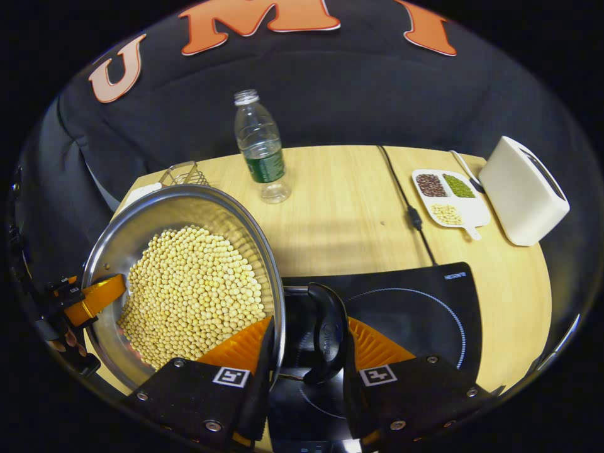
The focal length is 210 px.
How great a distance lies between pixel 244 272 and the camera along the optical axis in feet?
0.644

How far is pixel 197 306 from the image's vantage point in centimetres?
16.9

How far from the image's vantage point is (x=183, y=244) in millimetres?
212

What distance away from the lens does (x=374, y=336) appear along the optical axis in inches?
3.90

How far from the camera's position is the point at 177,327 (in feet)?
0.497

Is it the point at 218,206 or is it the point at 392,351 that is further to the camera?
the point at 218,206

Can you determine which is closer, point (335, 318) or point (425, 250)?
point (335, 318)

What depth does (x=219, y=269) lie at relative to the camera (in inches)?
7.82

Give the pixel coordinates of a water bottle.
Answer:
(260, 148)

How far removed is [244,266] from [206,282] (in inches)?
1.87

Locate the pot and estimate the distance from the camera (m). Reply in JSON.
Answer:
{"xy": [175, 204], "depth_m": 0.190}

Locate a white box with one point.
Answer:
(521,192)

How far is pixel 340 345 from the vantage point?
0.322 feet

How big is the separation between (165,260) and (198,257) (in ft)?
0.163

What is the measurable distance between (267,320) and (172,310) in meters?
0.125

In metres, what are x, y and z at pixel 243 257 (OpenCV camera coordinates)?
(-0.062, 0.037, 0.205)

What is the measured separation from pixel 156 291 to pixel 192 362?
172 millimetres

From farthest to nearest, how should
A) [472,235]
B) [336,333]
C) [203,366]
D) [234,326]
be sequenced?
[472,235] > [234,326] > [336,333] > [203,366]

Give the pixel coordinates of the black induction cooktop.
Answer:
(420, 308)

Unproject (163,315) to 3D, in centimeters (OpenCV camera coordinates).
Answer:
(-15.3, 11.0, 16.1)

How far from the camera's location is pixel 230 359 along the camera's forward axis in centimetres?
7.5
